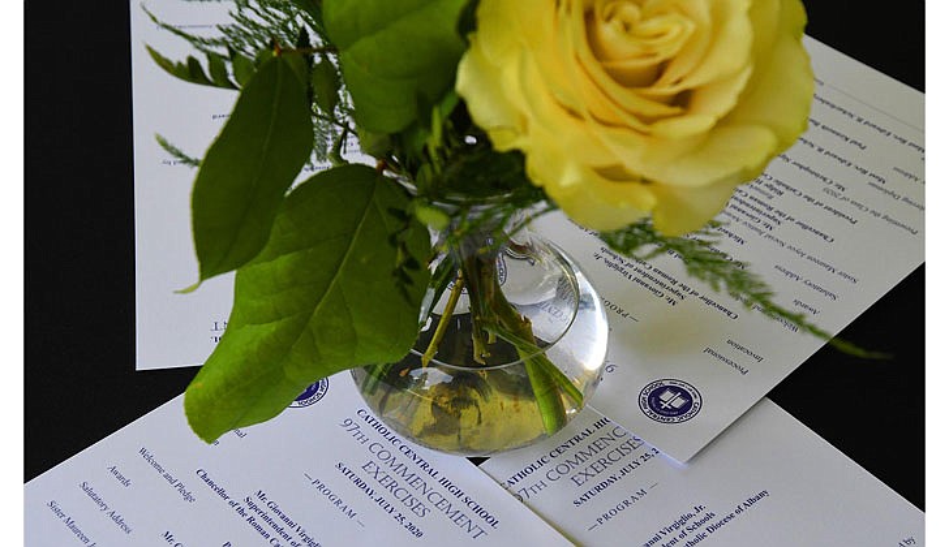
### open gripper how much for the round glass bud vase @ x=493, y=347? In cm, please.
approx. 8.5 cm

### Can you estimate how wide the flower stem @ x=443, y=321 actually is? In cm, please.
approx. 0.4 cm

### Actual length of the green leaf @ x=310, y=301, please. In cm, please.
approx. 9.7 cm

